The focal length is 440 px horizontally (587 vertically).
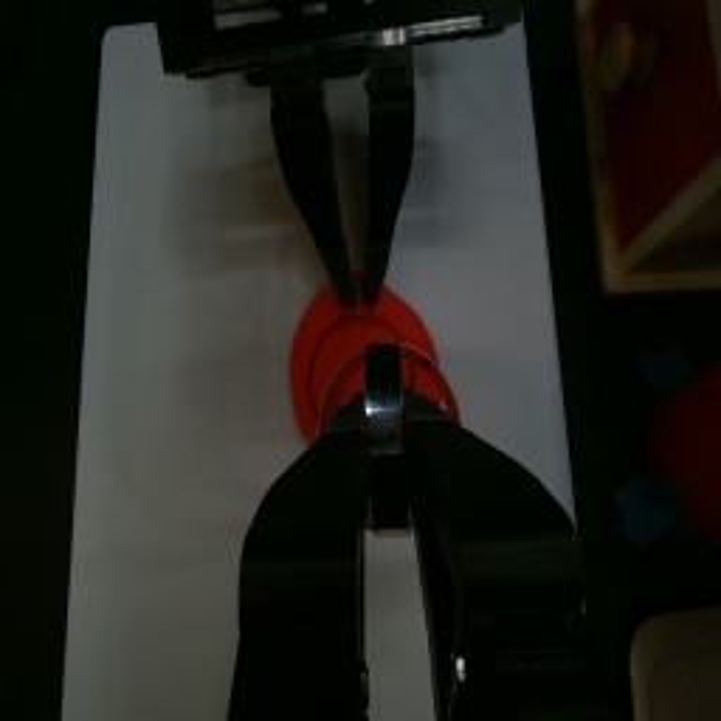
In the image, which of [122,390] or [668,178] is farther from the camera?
[122,390]

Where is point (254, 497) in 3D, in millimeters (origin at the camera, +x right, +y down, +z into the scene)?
(-56, 55, 238)

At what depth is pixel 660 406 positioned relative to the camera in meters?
0.229

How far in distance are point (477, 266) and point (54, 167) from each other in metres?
0.269

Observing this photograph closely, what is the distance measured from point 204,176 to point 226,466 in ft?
0.440

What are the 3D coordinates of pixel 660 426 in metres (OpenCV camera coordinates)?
(0.154, 0.025, 0.222)

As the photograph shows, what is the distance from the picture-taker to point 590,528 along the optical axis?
22.3cm

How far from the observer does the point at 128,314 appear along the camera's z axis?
0.260 metres

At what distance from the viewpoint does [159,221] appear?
0.268 m

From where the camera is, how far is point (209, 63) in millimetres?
166

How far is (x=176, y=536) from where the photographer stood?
0.782 feet

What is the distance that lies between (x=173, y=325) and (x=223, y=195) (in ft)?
0.217

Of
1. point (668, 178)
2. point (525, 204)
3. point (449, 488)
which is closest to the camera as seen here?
point (449, 488)

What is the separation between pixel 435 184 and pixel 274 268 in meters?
0.101

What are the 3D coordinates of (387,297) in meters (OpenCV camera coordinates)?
(0.016, -0.027, 0.245)

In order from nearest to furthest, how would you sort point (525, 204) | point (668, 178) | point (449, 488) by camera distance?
point (449, 488), point (668, 178), point (525, 204)

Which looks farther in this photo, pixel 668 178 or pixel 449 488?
pixel 668 178

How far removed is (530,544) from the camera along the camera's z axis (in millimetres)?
71

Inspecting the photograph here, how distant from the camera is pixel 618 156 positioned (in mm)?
237

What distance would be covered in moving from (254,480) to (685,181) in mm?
232

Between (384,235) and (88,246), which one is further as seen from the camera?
(88,246)

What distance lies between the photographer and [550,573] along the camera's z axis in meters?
0.070

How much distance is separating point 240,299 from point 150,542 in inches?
4.40
